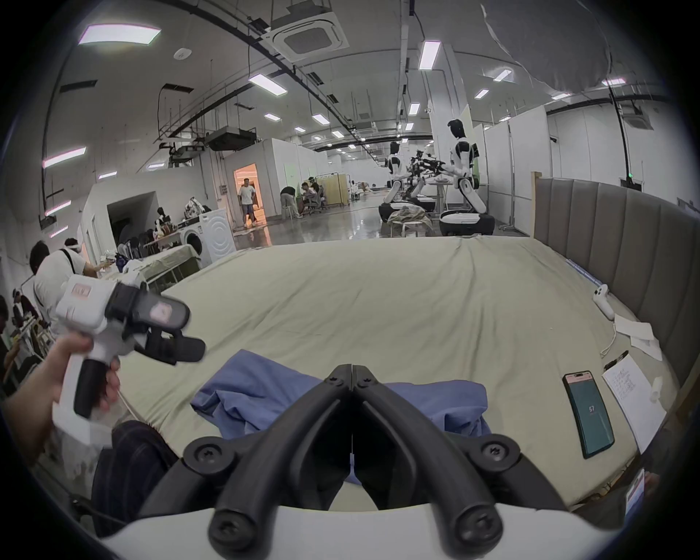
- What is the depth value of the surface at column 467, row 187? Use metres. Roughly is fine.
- About 2.1 metres.
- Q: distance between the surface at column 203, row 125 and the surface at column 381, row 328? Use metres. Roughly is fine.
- About 8.6 metres.
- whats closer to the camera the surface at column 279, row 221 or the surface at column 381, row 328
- The surface at column 381, row 328.
